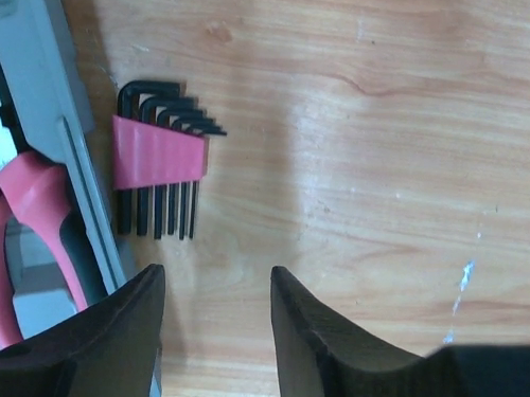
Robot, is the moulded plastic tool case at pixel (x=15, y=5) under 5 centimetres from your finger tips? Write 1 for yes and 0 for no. 0
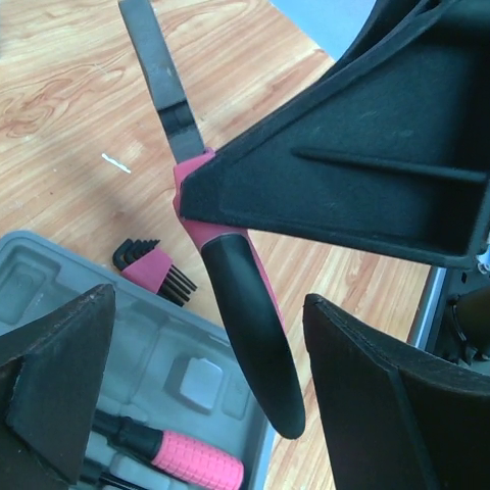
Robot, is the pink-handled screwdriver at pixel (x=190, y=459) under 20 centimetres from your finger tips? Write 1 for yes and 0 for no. 1
